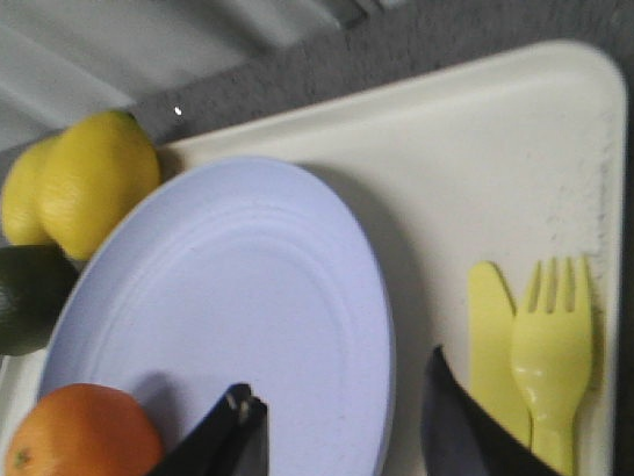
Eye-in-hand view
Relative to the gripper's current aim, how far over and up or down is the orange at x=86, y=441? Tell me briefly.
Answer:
Shift it 10.4 cm to the left and 8.0 cm down.
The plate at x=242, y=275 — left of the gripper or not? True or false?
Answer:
true
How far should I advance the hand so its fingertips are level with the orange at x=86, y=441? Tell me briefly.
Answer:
9.8 cm forward.
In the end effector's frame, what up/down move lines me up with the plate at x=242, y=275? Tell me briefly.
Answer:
Go 3.8 cm down.
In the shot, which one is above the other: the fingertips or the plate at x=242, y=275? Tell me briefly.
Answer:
In the shot, the plate at x=242, y=275 is above the fingertips.
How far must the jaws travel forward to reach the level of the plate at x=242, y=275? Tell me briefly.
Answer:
17.6 cm ahead.
